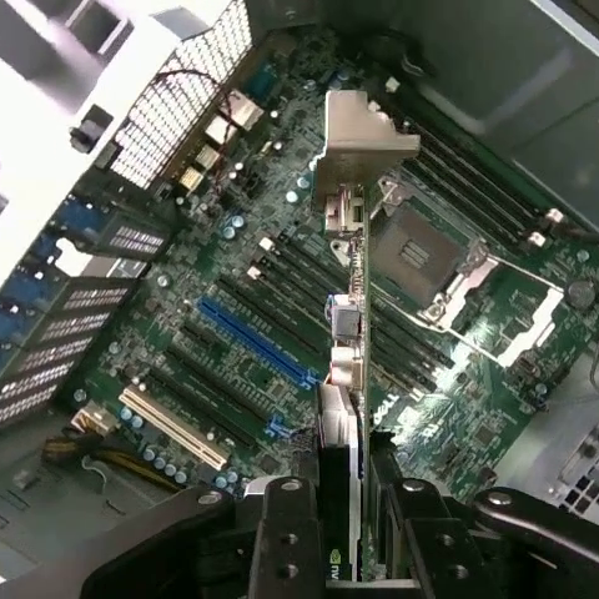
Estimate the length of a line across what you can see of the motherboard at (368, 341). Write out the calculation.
Real size ≈ 30.2 cm
Endpoints: (166, 194), (511, 445)
Size in pixels = √((511 - 166)² + (445 - 194)²) = 427 px
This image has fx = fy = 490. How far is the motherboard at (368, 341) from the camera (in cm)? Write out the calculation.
Distance from the camera = focal length × real size / size in pixels = 490 × 30.2 / 427 = 34.7 cm
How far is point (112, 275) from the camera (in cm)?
28.9
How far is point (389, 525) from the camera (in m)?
0.103
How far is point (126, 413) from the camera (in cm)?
33.8
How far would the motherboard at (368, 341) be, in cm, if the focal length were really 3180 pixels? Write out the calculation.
Distance from the camera = focal length × real size / size in pixels = 3180 × 30.2 / 427 = 224.9 cm
